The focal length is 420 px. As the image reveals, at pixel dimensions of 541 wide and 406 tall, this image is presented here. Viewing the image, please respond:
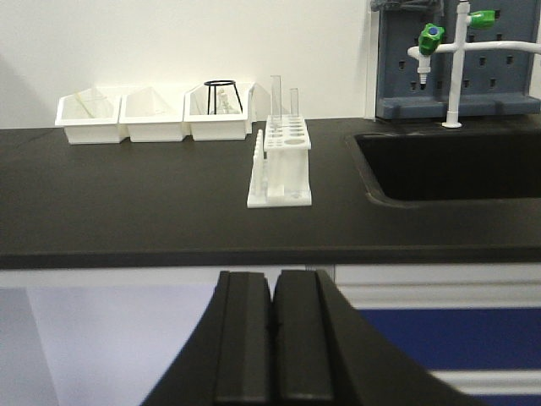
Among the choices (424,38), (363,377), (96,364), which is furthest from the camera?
(96,364)

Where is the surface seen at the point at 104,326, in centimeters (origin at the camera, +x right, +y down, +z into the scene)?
(-39.6, 33.0, 101.8)

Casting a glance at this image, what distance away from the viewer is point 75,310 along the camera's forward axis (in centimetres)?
100.8

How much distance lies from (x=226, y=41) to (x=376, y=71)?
41.8 centimetres

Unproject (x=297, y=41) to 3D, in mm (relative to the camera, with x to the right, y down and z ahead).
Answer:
(75, -401, 1147)

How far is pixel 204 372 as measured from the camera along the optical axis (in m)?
0.079

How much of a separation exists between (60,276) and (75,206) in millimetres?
159

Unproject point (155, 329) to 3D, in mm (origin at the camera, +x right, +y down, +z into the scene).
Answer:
(-270, 334, 1010)

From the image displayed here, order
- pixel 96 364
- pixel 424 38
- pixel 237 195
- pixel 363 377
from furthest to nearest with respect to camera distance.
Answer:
pixel 96 364, pixel 424 38, pixel 237 195, pixel 363 377

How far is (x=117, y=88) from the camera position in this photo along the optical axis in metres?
1.215

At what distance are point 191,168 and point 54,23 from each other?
69.3 centimetres

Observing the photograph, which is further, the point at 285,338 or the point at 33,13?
the point at 33,13

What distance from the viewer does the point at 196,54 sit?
1.175 meters

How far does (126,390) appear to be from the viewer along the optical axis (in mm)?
1082

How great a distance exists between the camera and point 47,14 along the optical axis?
45.77 inches

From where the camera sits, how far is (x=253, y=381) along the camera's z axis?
77 millimetres

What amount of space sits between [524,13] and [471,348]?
2.937 feet

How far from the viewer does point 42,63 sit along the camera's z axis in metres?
1.209

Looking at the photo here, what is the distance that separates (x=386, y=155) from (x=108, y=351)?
0.830m

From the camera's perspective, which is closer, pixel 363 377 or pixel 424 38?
pixel 363 377

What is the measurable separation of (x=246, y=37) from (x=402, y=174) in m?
0.555

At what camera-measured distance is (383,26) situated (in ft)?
3.575

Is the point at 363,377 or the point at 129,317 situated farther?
the point at 129,317
